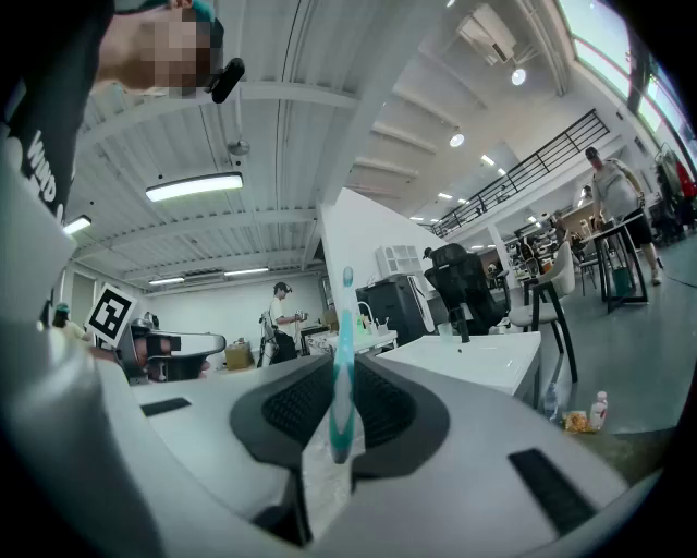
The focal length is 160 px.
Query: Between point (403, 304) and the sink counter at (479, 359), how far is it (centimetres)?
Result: 128.5 centimetres
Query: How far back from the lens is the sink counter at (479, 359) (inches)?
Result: 20.0 inches
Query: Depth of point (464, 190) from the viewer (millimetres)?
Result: 5415 millimetres
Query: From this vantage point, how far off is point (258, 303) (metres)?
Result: 4.402 metres
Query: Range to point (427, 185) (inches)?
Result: 247.3 inches
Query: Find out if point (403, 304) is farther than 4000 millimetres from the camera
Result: nope
